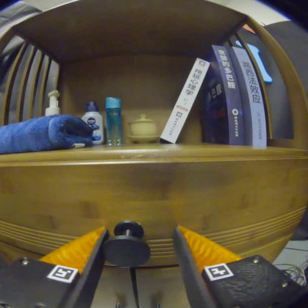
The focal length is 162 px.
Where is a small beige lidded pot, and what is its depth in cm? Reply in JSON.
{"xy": [143, 128], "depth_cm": 37.9}
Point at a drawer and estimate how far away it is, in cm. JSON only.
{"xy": [138, 202], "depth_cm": 14.1}
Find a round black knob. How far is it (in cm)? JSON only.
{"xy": [126, 244], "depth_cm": 10.9}
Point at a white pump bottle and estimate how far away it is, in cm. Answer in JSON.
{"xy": [53, 103], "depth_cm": 36.9}
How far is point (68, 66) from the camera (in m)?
0.428
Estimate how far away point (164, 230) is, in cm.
14.7
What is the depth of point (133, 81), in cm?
45.4
